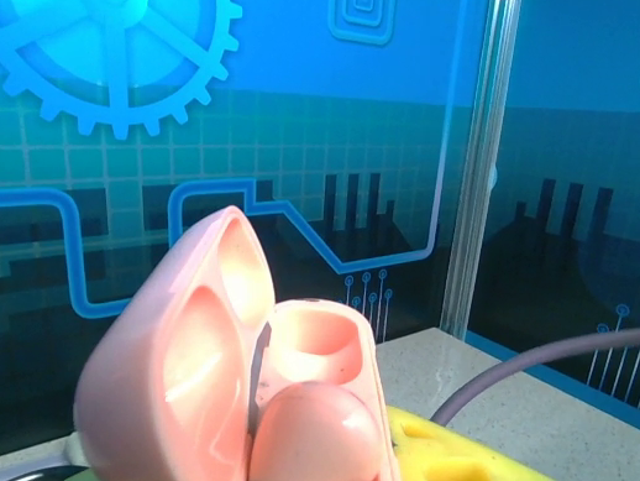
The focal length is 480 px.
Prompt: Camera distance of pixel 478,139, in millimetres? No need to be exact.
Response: The distance from the camera to pixel 478,139 comes out to 853 millimeters.

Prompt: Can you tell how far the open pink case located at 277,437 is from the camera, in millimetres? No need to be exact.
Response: The open pink case located at 277,437 is at a depth of 55 millimeters.

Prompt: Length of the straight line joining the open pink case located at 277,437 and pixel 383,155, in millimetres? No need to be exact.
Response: Pixel 383,155 lies at a distance from the open pink case located at 277,437 of about 725 millimeters.

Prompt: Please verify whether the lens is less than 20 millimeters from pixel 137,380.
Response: No.

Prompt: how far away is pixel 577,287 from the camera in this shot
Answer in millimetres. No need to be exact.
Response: By my estimate, pixel 577,287 is 764 millimeters from the camera.

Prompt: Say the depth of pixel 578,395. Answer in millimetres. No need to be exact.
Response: Pixel 578,395 lies at roughly 753 millimeters from the camera.

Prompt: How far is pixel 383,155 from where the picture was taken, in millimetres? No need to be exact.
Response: The distance from the camera to pixel 383,155 comes out to 756 millimeters.

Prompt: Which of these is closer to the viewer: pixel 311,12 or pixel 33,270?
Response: Looking at pixel 311,12 and pixel 33,270, what sits nearer the lens is pixel 33,270.

